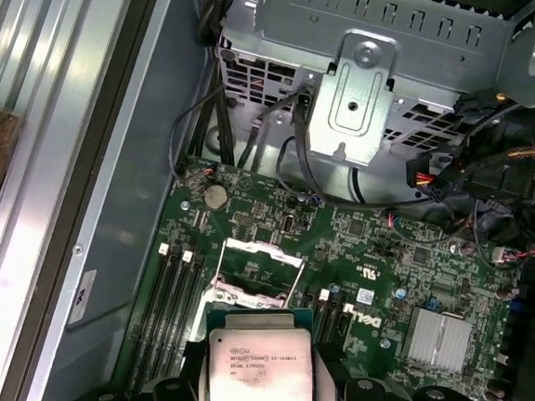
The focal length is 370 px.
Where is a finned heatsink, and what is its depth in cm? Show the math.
Pixel: (442, 337)
Opposite edges: (407, 333), (467, 348)
Apparent size = √((467 - 407)² + (348 - 333)²) = 62 px
Actual size ≈ 4.8 cm
Depth = focal length · actual size / apparent size = 370 · 4.8 / 62 = 28.6 cm
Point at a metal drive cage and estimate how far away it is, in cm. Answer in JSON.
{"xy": [358, 77], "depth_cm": 24.0}
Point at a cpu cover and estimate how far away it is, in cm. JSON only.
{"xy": [258, 267], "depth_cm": 31.3}
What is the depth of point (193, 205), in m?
0.32
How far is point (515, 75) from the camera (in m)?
0.22
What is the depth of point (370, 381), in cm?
11.0
